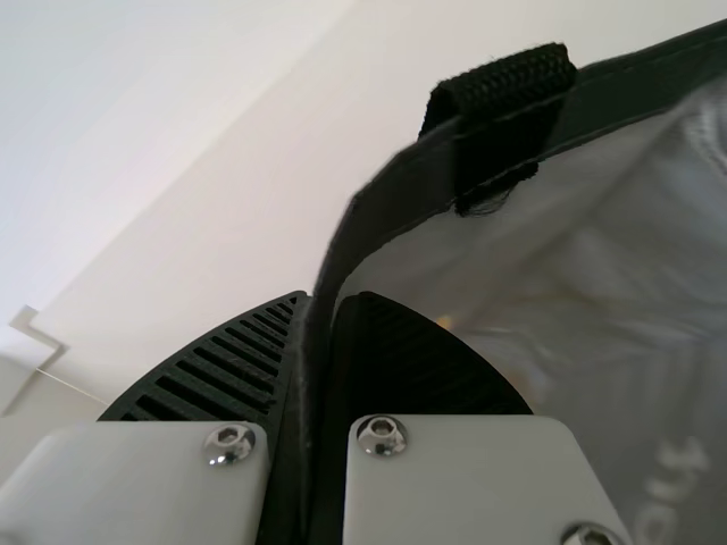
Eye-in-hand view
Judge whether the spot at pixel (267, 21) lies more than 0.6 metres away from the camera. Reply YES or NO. NO
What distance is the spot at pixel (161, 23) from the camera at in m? 0.376
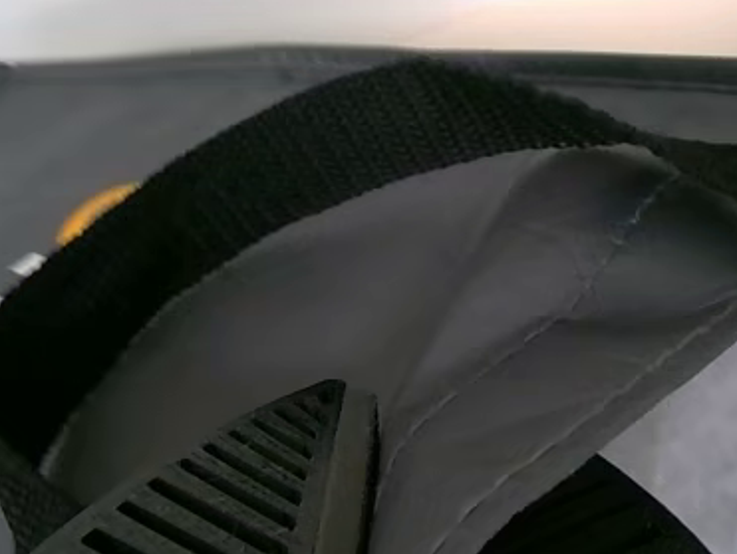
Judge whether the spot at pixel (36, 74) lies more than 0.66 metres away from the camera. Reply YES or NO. NO
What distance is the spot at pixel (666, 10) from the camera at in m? 0.449
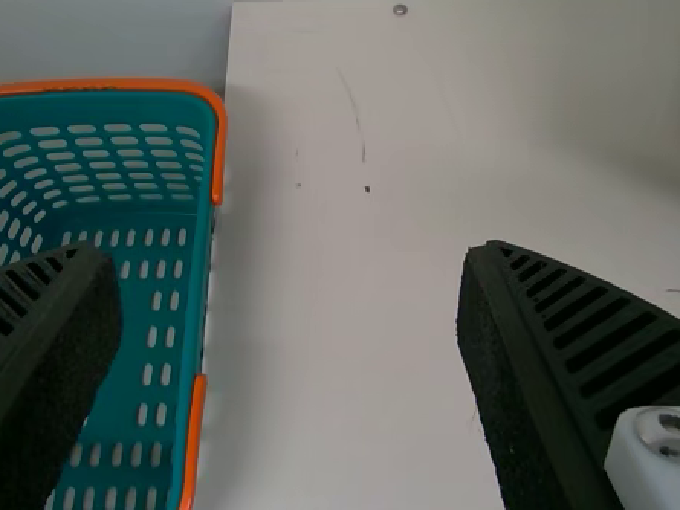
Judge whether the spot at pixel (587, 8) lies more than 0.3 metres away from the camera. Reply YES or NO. YES
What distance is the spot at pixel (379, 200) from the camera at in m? 0.487
